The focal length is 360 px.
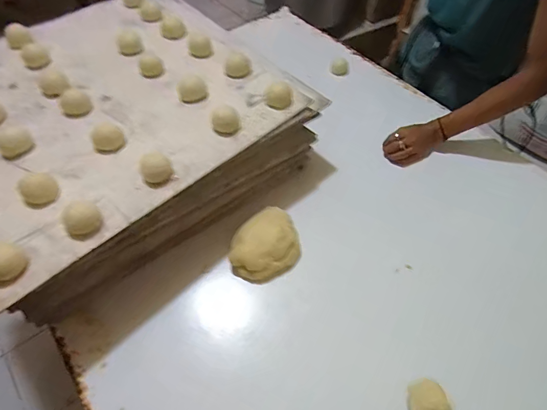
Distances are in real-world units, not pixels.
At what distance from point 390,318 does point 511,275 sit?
24.1cm

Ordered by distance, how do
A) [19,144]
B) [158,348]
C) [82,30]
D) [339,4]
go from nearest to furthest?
[19,144] < [158,348] < [82,30] < [339,4]

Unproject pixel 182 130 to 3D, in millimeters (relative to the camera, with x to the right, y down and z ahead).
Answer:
(-162, -133, 647)

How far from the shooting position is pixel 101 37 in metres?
0.80

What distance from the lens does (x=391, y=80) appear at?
3.473ft

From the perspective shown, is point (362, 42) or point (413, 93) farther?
point (362, 42)

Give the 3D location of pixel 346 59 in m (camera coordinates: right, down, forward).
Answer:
(0.218, -0.438, 1.091)

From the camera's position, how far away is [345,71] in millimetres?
1053

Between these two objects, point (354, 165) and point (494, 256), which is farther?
point (354, 165)

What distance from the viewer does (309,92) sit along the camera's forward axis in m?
0.72

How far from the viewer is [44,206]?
0.54 metres

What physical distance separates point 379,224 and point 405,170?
14.5 cm

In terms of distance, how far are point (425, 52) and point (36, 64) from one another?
37.30 inches

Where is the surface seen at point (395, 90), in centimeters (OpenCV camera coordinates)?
(34.2, -32.1, 101.7)

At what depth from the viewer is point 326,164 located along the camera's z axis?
0.81m

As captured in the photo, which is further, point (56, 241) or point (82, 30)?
point (82, 30)

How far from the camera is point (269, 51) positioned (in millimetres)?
1059

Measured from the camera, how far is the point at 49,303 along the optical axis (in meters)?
0.55

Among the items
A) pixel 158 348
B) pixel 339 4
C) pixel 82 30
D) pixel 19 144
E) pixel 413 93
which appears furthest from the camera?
pixel 339 4

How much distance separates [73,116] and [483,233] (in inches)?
32.35

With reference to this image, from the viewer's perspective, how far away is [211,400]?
2.378 feet

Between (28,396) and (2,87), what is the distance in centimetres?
55.5

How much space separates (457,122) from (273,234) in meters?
0.51
